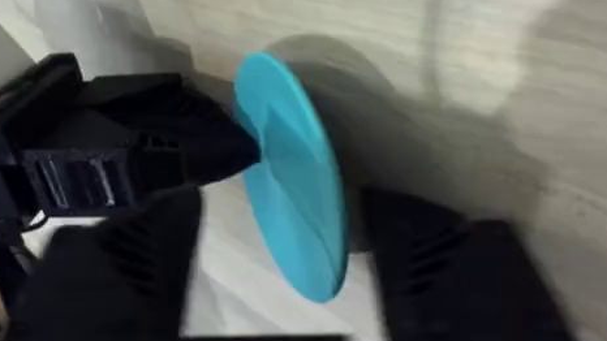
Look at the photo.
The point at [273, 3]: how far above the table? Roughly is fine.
0.00 m

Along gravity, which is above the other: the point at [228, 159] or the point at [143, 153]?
the point at [143, 153]

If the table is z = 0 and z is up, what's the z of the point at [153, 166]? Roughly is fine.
0.06 m

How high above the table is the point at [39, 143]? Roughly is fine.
0.09 m

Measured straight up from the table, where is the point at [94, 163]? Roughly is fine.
0.08 m

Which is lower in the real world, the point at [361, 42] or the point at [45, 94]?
the point at [361, 42]

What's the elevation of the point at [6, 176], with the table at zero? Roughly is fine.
0.11 m

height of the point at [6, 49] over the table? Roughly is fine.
0.07 m

